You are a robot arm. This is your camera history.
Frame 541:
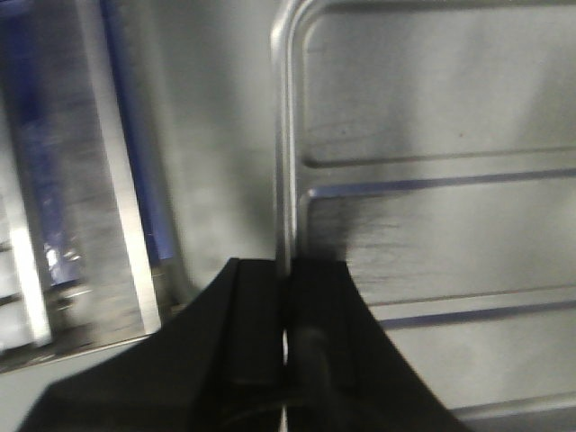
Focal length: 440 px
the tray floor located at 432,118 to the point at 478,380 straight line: 8.5 cm
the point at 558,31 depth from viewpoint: 12.2 cm
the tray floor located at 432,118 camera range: 11.9 cm
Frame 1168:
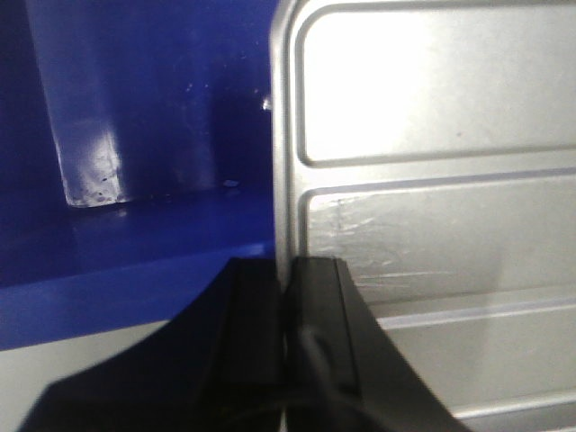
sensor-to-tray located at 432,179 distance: 12.1 cm
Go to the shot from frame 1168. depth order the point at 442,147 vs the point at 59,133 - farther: the point at 59,133
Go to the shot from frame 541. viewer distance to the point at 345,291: 10.0 cm
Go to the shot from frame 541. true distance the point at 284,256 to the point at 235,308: 2.6 cm
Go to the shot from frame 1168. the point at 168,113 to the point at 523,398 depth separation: 15.9 cm
